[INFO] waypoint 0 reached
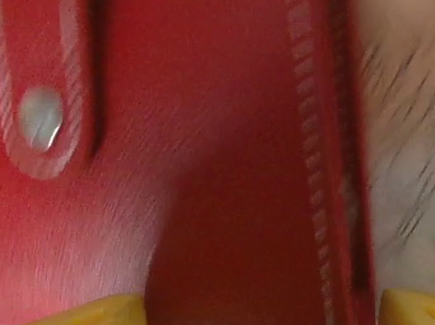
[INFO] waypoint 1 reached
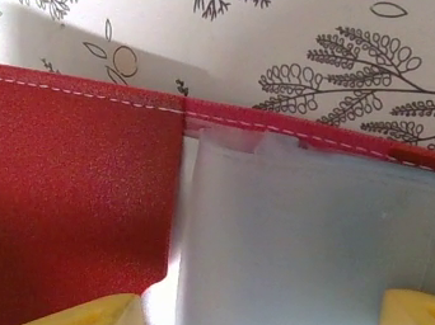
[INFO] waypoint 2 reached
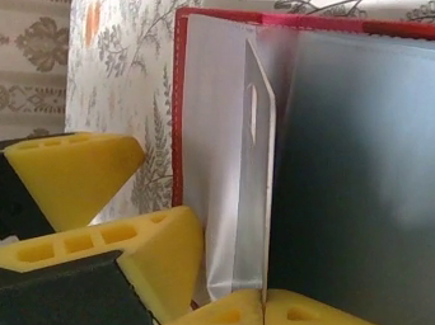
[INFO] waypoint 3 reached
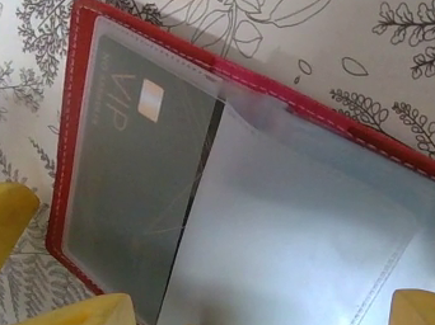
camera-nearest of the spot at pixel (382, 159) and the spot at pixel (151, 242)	the spot at pixel (382, 159)
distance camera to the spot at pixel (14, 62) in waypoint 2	62 centimetres
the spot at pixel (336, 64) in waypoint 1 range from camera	9 centimetres
